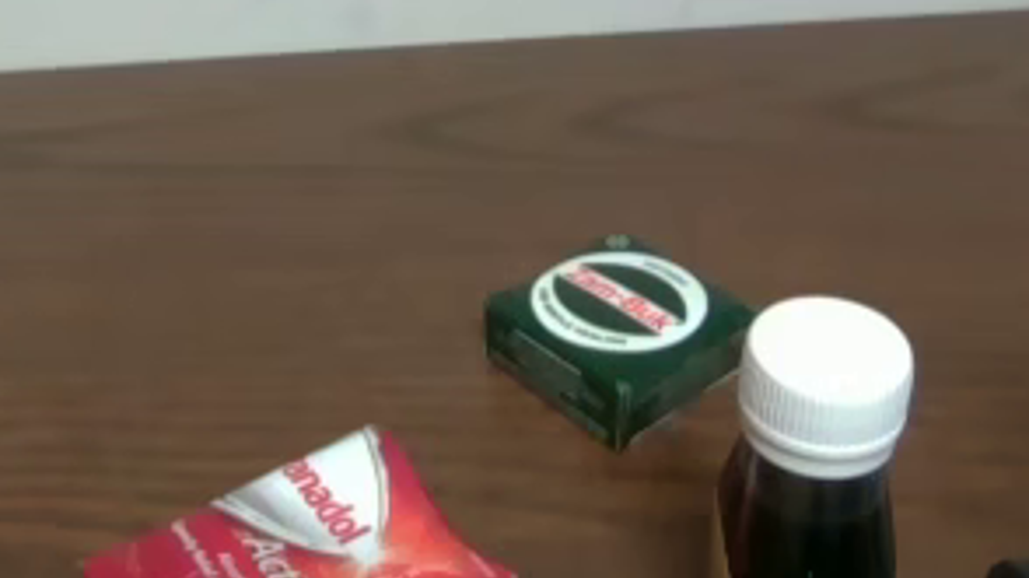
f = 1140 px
1. For the white ribbed cap seen at (824, 355) to be deleted by the crop, which half of the frame should be trimmed off, left or right?
right
2. On a crowded shelf, which would be harder to squeeze into a gap, the white ribbed cap seen at (824, 355) or the green box seen at (614, 331)?
the green box
3. Which side edge, left or right, would the white ribbed cap seen at (824, 355) leave the frame through if it took the shortest horizontal path out?
right
